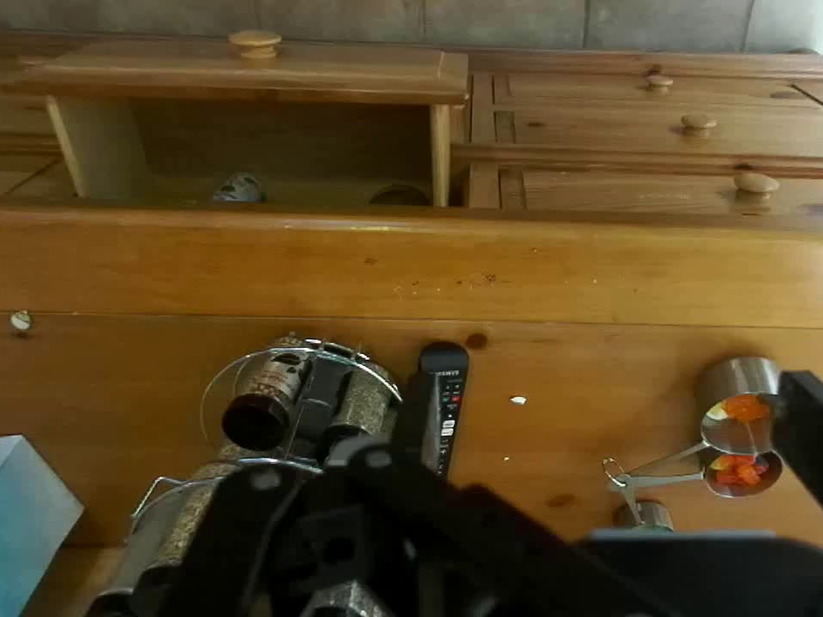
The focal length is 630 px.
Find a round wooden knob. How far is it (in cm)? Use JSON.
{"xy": [253, 41], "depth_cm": 56.8}
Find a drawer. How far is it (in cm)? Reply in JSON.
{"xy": [539, 189], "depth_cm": 67.3}
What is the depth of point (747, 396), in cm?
52.5
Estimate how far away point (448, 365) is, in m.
0.53
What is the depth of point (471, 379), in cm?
55.8
